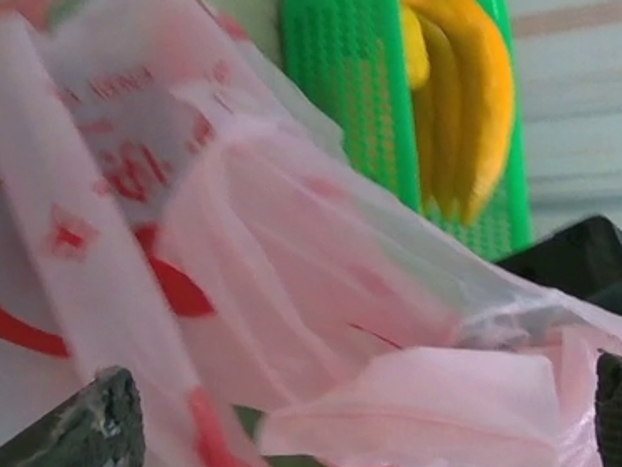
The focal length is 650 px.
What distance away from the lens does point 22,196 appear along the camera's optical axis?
0.529 ft

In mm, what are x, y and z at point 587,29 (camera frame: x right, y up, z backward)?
(335, 246, -748)

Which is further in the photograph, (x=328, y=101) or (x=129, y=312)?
(x=328, y=101)

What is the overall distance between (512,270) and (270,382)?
109 millimetres

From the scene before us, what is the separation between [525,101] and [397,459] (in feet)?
2.470

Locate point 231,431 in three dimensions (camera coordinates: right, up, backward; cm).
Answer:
(-1.6, -4.0, -13.9)

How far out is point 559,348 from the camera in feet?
0.468

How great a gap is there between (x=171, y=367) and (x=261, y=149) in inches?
2.01

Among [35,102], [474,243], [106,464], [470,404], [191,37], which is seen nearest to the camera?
[106,464]

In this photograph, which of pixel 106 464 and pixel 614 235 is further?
pixel 614 235

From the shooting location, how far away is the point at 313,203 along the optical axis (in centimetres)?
14.7

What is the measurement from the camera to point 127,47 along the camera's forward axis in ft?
0.659

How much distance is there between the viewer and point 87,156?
0.529 feet

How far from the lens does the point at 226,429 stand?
139 mm

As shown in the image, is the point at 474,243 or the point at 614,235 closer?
the point at 614,235

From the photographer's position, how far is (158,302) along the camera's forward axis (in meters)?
0.143

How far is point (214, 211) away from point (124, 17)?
9.0 cm

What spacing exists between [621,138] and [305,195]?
2.312 feet

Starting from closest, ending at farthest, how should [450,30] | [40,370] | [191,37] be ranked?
1. [191,37]
2. [40,370]
3. [450,30]

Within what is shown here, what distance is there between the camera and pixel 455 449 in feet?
0.369

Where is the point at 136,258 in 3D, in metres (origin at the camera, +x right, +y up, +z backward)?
(-0.038, -0.005, -0.147)

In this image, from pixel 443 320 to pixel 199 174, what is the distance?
0.064m

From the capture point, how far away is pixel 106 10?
0.204 metres
